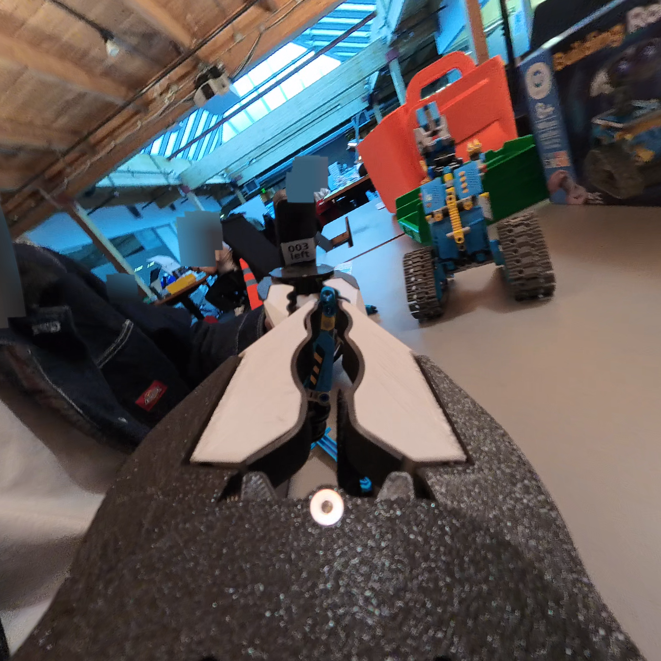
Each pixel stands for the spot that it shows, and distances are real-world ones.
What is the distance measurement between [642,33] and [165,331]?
0.658 metres

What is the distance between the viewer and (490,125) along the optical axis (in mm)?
668

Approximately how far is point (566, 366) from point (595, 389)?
0.095 feet

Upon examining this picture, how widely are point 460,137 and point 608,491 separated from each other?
0.771 metres

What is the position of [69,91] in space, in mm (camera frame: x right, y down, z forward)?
(-3270, -2998, 3477)

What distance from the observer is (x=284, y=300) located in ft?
0.807

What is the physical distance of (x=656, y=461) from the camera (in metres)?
0.157

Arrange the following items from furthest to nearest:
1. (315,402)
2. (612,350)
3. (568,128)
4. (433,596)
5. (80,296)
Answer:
(568,128) → (80,296) → (612,350) → (315,402) → (433,596)

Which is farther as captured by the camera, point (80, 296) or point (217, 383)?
point (80, 296)

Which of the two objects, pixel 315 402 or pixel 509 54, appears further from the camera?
pixel 509 54

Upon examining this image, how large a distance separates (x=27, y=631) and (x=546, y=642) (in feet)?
1.349

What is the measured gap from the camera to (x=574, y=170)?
1.394 feet

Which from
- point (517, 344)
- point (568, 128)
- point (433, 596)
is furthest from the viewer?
point (568, 128)

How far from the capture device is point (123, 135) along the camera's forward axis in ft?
13.958

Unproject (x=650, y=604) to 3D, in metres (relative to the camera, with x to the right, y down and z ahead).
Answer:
(0.139, 0.119, 0.120)

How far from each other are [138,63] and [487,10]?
231.55 inches

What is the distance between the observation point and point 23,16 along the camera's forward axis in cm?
256.5

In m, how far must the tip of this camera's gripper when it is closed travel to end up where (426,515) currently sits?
0.114

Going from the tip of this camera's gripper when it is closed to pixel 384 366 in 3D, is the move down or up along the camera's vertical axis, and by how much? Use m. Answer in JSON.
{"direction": "down", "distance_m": 0.027}

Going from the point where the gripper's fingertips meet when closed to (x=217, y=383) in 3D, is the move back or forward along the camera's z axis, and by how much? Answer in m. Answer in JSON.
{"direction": "back", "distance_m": 0.068}

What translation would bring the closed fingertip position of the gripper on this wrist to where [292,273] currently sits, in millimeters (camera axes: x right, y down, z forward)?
(-42, -48, 157)

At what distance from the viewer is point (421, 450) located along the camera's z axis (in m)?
0.065

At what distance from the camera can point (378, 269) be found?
2.131 feet

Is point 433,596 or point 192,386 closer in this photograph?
point 433,596

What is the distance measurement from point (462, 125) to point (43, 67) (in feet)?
15.078

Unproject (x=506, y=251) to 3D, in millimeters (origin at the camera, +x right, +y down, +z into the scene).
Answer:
(198, -89, 311)

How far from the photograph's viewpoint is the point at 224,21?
3728 mm
